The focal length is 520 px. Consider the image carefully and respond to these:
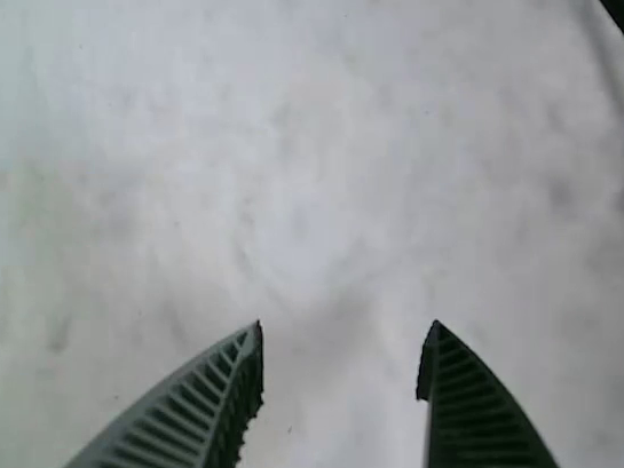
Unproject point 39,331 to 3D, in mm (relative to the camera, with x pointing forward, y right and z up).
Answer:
(147, -79, -28)

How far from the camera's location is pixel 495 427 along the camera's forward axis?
0.087 meters

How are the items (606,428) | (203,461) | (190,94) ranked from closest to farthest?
(203,461)
(606,428)
(190,94)

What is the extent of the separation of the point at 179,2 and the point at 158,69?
2.0 centimetres

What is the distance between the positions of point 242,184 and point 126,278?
0.140 feet

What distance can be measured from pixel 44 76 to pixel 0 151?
26 millimetres

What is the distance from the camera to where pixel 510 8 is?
0.137m

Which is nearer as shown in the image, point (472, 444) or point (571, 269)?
point (472, 444)

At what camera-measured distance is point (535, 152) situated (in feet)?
0.439

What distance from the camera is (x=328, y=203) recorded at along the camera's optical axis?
13.9 centimetres

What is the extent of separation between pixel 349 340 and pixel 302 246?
27 mm

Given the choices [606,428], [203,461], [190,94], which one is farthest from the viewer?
[190,94]

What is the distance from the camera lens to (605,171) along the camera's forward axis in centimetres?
13.2

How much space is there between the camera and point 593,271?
130mm

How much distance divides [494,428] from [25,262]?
13.2 centimetres

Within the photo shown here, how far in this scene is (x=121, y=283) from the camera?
0.145 metres

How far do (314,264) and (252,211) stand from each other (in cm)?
2.3

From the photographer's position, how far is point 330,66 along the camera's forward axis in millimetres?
142

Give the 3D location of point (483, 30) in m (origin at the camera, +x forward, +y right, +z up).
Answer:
(0.138, 0.044, 0.052)

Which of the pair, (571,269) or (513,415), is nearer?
(513,415)

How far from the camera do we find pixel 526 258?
0.132 metres

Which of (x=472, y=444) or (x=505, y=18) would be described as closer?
(x=472, y=444)

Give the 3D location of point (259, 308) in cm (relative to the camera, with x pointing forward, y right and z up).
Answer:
(13.9, -1.4, -2.0)
